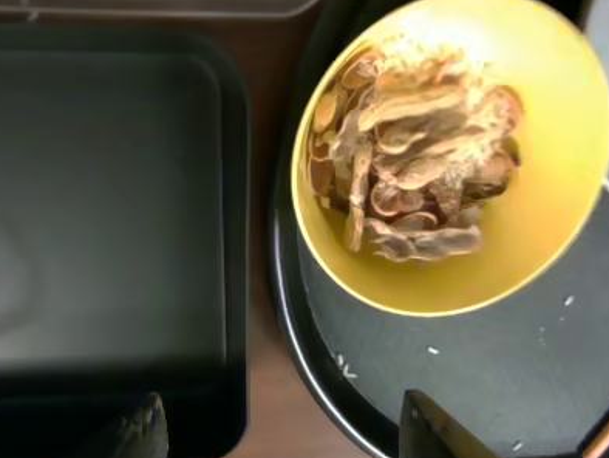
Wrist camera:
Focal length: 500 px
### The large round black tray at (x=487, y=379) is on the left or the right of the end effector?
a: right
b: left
a

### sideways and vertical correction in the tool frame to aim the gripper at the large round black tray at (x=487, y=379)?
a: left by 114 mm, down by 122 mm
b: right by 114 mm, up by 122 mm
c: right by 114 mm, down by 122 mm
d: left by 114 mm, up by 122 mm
c

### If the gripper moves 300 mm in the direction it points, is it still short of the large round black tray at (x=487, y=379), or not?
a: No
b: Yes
a

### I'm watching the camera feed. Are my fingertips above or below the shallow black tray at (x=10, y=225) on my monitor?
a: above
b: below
b

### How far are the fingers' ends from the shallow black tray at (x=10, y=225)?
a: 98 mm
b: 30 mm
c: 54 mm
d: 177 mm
d

